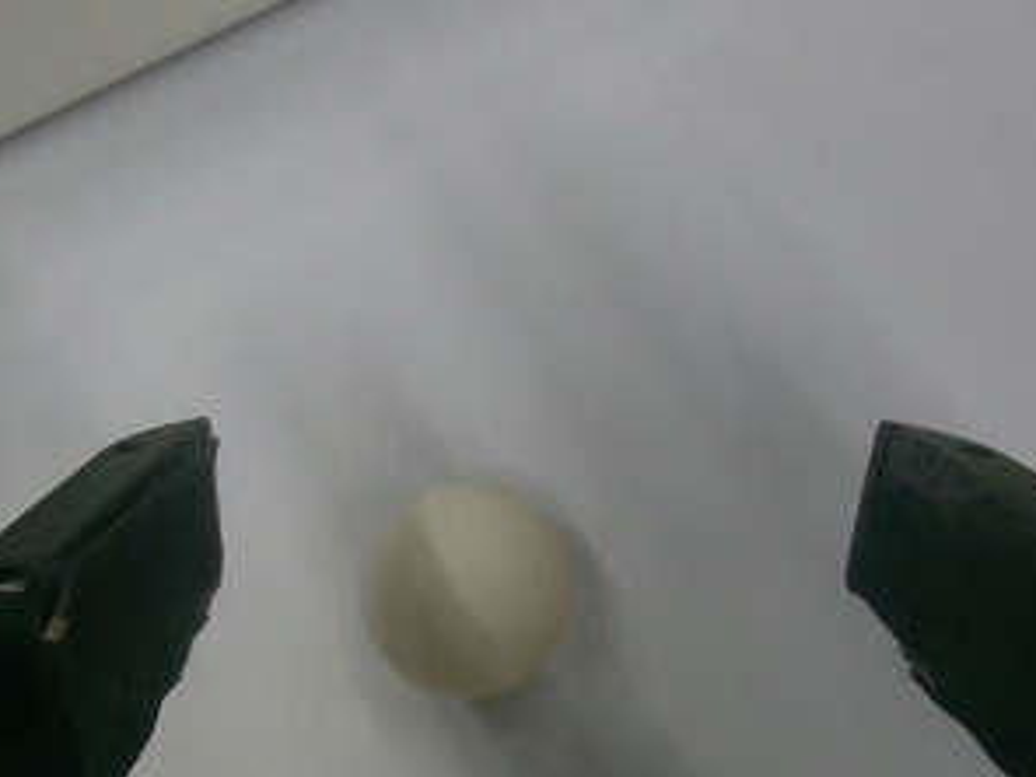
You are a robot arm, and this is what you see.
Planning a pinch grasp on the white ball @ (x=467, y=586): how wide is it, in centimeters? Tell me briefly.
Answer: The real width of the white ball @ (x=467, y=586) is roughly 3.4 cm.
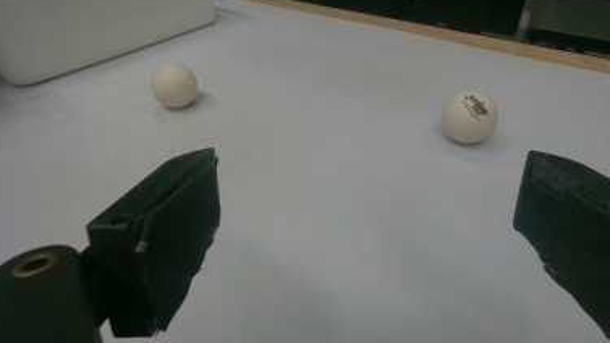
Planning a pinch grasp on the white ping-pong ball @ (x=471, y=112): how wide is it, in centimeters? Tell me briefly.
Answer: The real width of the white ping-pong ball @ (x=471, y=112) is roughly 3.8 cm.
